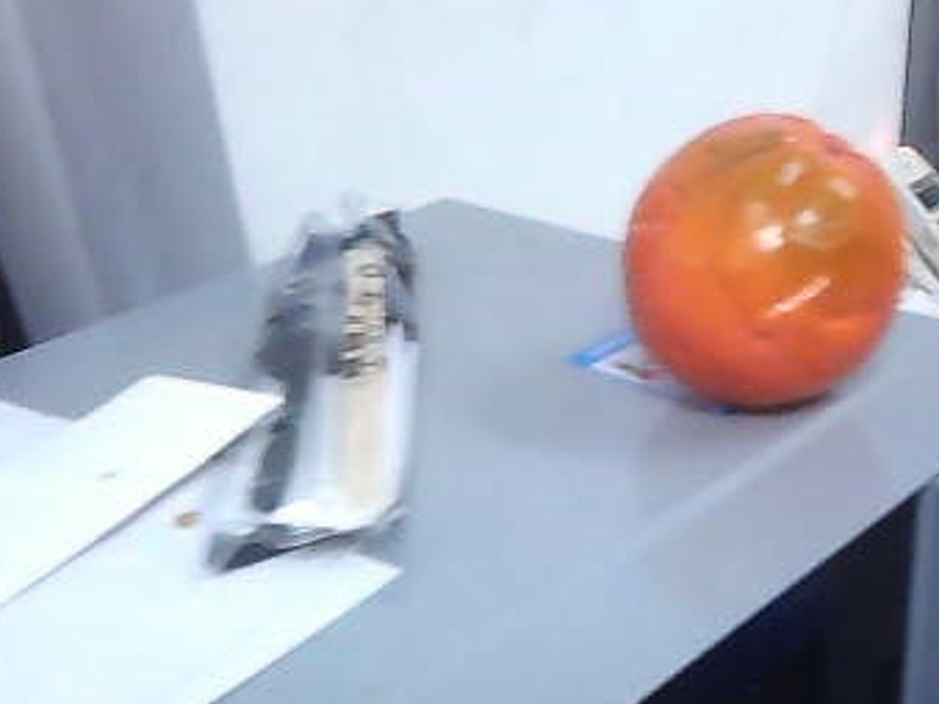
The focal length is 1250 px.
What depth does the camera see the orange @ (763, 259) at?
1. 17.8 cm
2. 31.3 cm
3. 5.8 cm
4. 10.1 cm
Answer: 2.
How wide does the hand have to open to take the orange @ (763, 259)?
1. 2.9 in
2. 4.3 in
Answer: 1.
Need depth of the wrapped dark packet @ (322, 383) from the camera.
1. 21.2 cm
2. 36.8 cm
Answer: 2.
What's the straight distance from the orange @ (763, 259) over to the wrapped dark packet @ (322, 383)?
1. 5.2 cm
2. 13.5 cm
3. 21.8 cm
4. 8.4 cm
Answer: 2.
